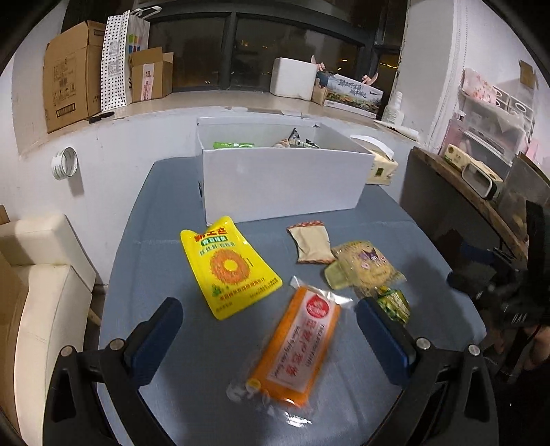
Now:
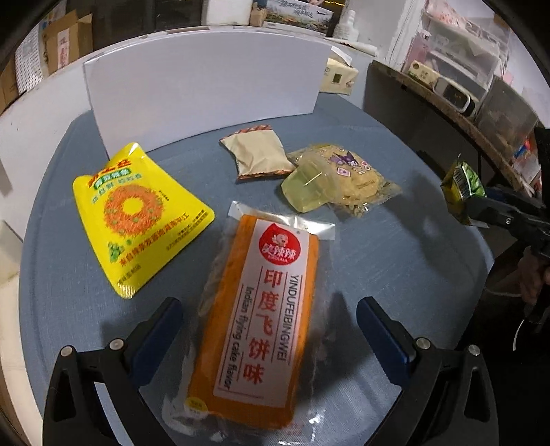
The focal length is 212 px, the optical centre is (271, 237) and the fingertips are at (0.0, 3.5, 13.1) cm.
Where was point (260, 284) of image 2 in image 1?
[303, 325]
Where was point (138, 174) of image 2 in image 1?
[232, 242]
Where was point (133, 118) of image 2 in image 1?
[230, 199]
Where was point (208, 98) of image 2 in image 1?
[284, 195]
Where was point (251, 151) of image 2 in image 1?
[308, 243]
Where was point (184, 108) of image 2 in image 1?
[266, 199]
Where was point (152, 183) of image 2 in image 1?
[242, 251]
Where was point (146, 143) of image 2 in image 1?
[234, 217]
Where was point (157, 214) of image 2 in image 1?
[246, 274]
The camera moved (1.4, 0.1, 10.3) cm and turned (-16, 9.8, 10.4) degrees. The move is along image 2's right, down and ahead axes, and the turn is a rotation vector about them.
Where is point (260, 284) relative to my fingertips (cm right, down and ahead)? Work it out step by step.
Match in image 1: (303, 325)
Lens distortion: too large to triangulate
Depth ≈ 11.5 cm
Right of the camera = (x - centre x) × depth / focal length = (260 - 271) × 11.5 / 212 = -0.6 cm
Down from the camera = (y - centre y) × depth / focal length = (284 - 237) × 11.5 / 212 = 2.5 cm
From the fingertips = (right, down, depth) - fingertips = (-0.6, 2.5, 11.5) - (0.0, 3.5, 13.1) = (-0.6, -1.0, -1.6) cm
Between the fingers? maybe
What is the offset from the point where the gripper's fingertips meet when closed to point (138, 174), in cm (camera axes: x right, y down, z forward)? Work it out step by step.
Match in image 1: (232, 242)
Lens distortion: too large to triangulate
Depth ≈ 14.8 cm
Right of the camera ≈ -11.3 cm
Down from the camera ≈ -5.4 cm
From the fingertips = (right, down, depth) - fingertips = (-11.3, -5.4, 14.8) - (0.0, 3.5, 13.1) = (-11.3, -8.9, 1.7) cm
Between the fingers? no
